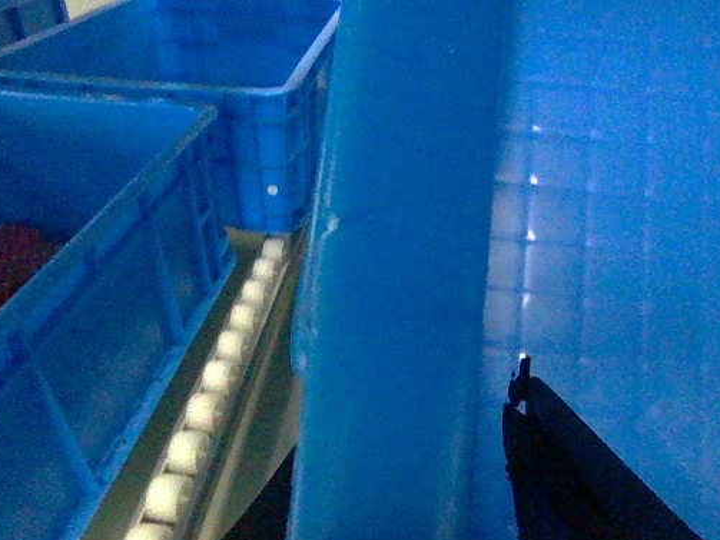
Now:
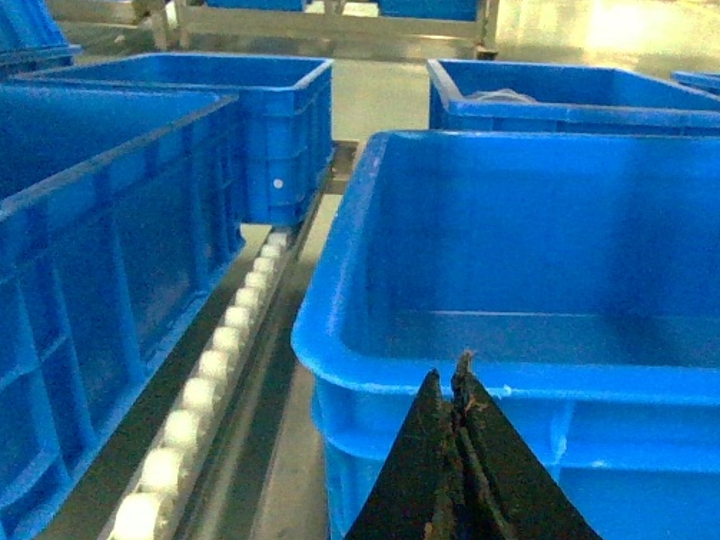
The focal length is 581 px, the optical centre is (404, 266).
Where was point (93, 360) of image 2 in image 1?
[28, 516]
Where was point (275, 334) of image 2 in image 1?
[259, 385]
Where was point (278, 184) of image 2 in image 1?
[273, 190]
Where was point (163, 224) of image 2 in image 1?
[118, 312]
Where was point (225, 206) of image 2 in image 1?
[207, 237]
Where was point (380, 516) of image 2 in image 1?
on the gripper
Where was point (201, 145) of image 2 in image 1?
[166, 196]
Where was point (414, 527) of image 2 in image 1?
on the gripper
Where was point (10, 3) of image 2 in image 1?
out of view
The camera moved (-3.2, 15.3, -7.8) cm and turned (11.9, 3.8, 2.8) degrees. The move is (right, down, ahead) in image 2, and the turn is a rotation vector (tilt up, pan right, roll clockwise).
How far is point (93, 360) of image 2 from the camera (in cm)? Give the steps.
Match in image 1: (28, 516)
Lens distortion: small
With the camera's turn undone = (28, 516) rotated by (-11.9, -3.8, -2.8) degrees = (-66, 718)
Shift in y = 718 - 360 = 358 px
Pixels from centre = 718 - 266 = 452 px
Depth = (focal length · move down - pixels from centre · move ahead) / shift = (581 · 15.3 - 452 · (-7.8)) / 358 = (8889.3 - (-3525.6)) / 358 = 12414.9 / 358 = 34.7 cm
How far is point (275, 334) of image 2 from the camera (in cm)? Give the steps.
Match in image 1: (259, 385)
Lens distortion: small
With the camera's turn undone = (259, 385) rotated by (-11.9, -3.8, -2.8) degrees = (215, 531)
Shift in y = 531 - 334 = 197 px
Pixels from centre = 531 - 266 = 265 px
Depth = (focal length · move down - pixels from centre · move ahead) / shift = (581 · 15.3 - 265 · (-7.8)) / 197 = (8889.3 - (-2067)) / 197 = 10956.3 / 197 = 55.6 cm
